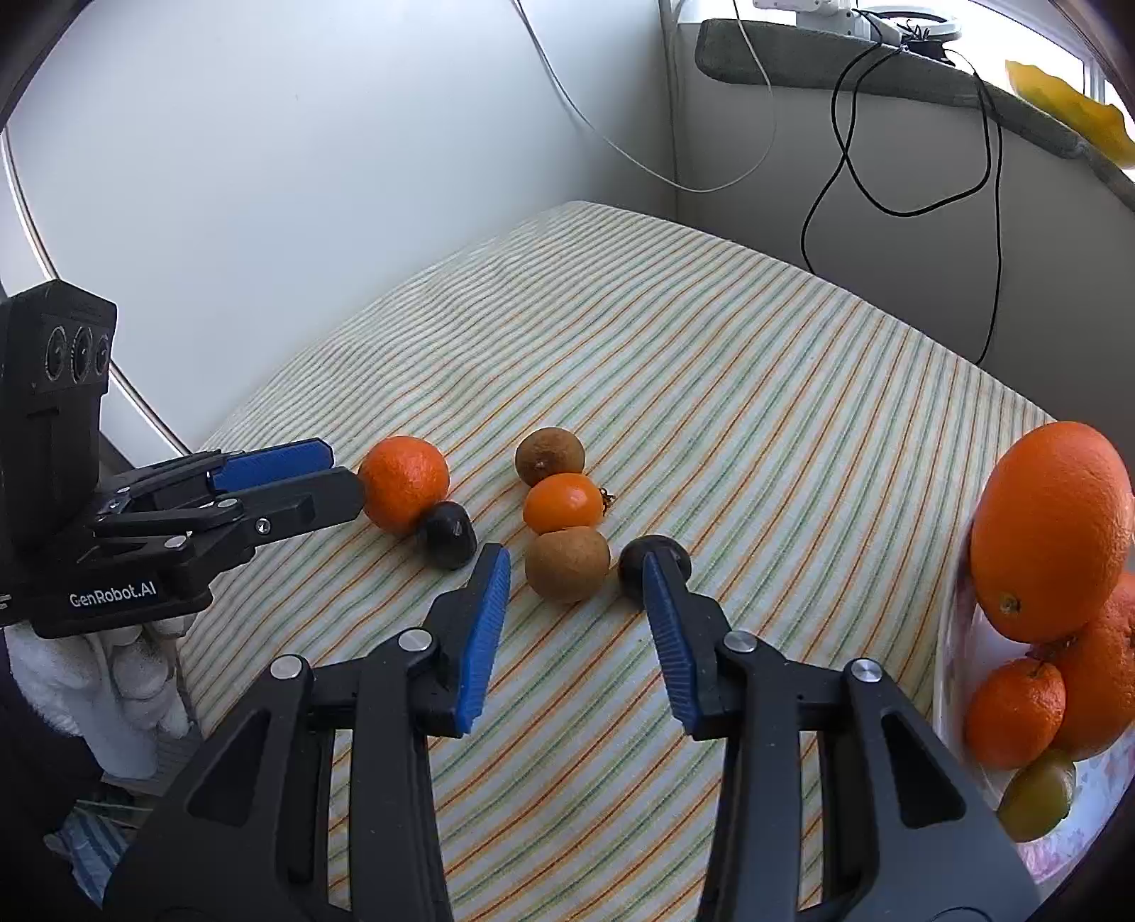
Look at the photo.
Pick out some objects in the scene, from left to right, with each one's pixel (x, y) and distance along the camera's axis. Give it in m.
- orange fruit: [402, 476], 0.151 m
- round black fruit: [446, 531], 0.147 m
- round brown fruit: [545, 452], 0.163 m
- orange fruit: [560, 501], 0.149 m
- round brown fruit: [569, 564], 0.131 m
- round black fruit: [630, 561], 0.135 m

